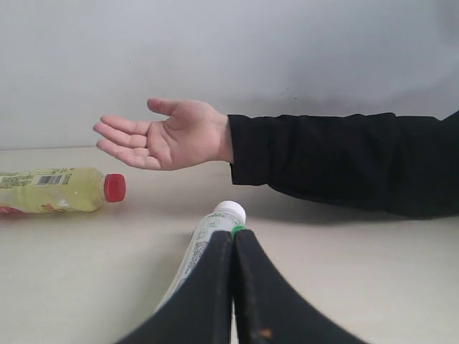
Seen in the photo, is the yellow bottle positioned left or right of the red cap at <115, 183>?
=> left
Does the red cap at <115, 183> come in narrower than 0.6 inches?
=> nope
